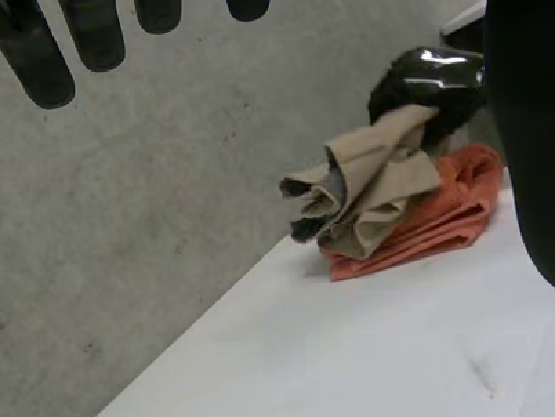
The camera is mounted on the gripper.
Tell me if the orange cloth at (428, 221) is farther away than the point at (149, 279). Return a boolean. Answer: False
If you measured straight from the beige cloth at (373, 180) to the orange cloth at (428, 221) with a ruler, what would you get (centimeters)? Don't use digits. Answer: Eight centimetres
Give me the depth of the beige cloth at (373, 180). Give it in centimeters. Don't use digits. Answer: Sixty centimetres
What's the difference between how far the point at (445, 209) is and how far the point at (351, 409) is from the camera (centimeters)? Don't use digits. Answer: Sixteen centimetres
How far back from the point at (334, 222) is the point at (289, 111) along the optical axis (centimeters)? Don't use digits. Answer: Forty-six centimetres
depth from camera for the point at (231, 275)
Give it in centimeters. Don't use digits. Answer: Ninety-one centimetres
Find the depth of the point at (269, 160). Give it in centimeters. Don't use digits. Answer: One hundred three centimetres
